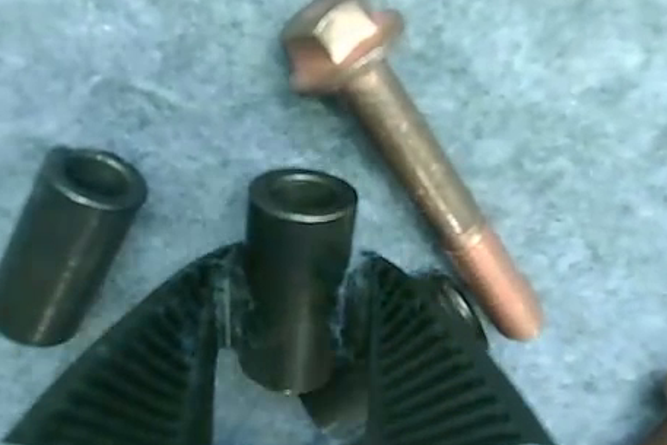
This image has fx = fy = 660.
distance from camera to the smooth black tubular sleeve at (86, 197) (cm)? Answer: 10.8 centimeters or so.
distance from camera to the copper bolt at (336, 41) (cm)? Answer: 9.5 centimeters or so.
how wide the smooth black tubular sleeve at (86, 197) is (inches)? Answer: I'd estimate 0.7 inches.
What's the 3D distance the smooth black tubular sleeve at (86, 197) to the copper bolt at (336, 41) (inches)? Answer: About 1.9 inches.
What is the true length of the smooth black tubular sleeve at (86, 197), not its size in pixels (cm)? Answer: I'd say 3.8 centimeters.
